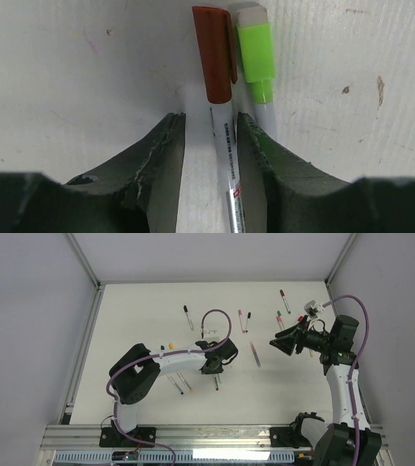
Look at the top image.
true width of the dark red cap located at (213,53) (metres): 0.014
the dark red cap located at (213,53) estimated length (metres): 0.042
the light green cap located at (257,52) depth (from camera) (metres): 0.129
